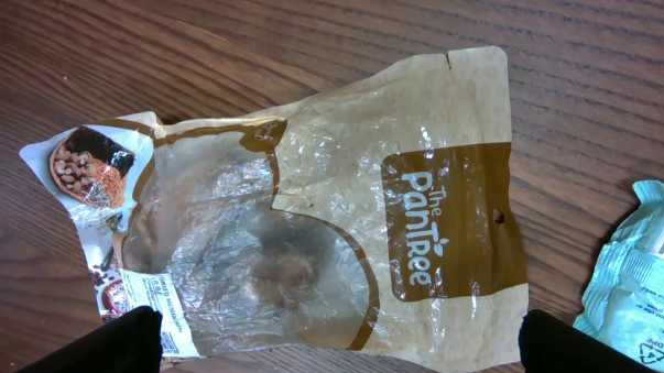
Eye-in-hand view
Does a tool sliding straight from the pouch at <332, 221> to the teal packet at <650, 276> move toward the image's right edge?
yes
The teal packet at <650, 276> would fall on which page of a book spread, right or left, if the image is printed as-is?
right
